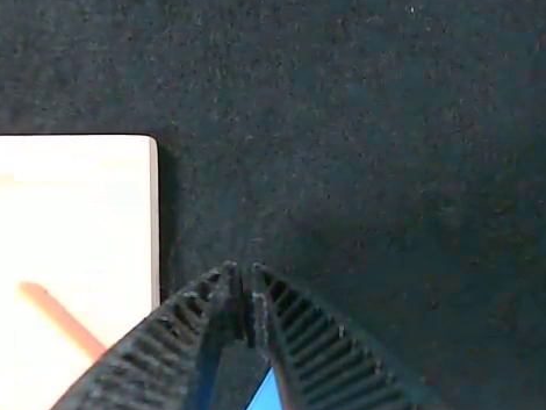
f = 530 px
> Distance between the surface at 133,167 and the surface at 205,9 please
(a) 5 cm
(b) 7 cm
(a)
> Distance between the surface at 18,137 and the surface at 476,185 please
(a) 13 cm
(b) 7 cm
(a)
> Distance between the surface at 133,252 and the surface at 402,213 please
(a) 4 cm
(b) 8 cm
(b)
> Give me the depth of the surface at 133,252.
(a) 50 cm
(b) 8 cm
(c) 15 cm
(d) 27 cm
(c)
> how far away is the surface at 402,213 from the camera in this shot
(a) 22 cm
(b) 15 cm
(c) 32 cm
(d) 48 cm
(b)
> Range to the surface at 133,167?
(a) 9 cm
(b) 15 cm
(b)
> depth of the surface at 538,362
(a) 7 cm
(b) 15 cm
(b)
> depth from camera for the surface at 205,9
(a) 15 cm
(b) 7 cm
(a)
